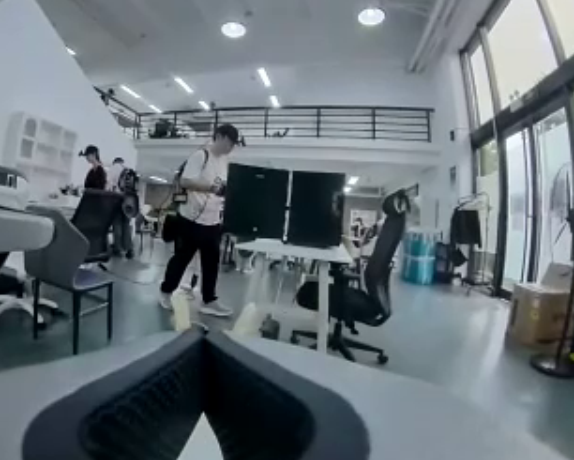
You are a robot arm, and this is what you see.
Which is nearer in depth, point (424, 83) or point (424, 374)?
Options: point (424, 83) | point (424, 374)
point (424, 374)
Which is nearer in depth, point (94, 107) or point (327, 267)?
Options: point (94, 107) | point (327, 267)
point (327, 267)
Which is nearer in depth, point (14, 32) or point (14, 306)?
Options: point (14, 32) | point (14, 306)
point (14, 306)
Distance of point (357, 85) from the lens?
Options: 58.3 feet | 19.6 feet | 11.3 feet | 33.8 feet
19.6 feet
